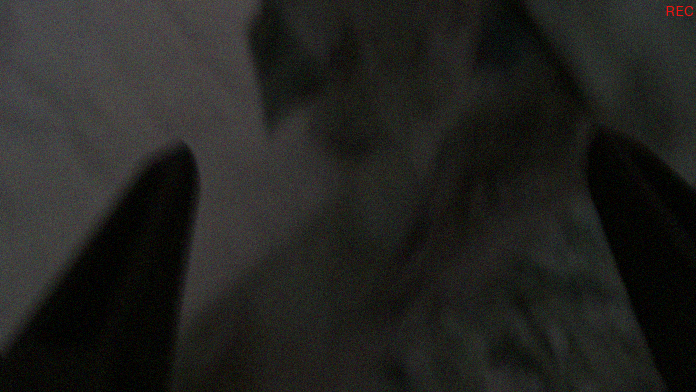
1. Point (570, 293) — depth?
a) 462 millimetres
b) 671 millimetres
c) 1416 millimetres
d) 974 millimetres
a
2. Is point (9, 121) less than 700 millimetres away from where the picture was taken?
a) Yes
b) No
a
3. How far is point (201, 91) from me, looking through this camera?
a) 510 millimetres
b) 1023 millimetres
a
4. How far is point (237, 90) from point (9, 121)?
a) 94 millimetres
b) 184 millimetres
b
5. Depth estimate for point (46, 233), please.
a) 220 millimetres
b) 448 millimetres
b
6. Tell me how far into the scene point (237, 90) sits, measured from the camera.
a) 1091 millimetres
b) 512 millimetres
b
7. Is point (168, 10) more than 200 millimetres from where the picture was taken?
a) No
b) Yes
b
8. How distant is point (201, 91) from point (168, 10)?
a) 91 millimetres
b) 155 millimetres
a
